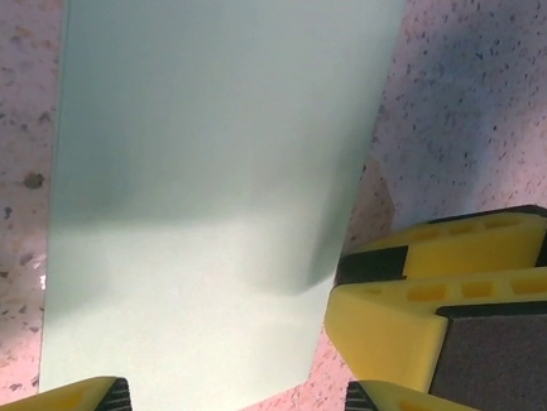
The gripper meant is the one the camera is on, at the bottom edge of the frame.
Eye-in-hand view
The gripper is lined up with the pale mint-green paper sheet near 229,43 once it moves 3 mm to the left and 58 mm up.
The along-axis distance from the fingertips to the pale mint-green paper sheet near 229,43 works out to 50 mm.
